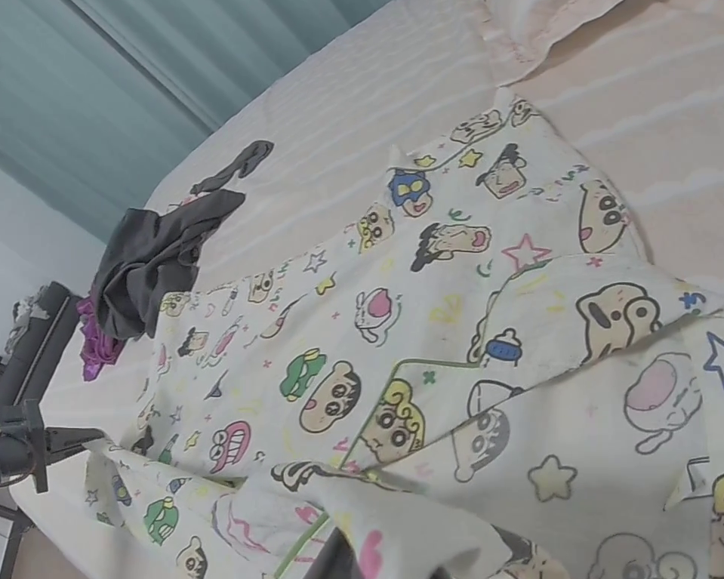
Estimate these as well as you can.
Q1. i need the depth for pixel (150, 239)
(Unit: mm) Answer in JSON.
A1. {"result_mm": 684}

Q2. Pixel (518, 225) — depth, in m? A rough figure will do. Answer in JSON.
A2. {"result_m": 0.24}

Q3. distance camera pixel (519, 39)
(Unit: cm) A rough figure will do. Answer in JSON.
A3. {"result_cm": 37}

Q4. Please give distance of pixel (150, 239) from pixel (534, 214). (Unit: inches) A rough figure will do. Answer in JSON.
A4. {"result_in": 27}

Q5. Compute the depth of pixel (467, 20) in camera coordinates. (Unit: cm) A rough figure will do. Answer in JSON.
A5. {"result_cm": 52}

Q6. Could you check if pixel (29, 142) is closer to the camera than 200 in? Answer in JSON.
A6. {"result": true}

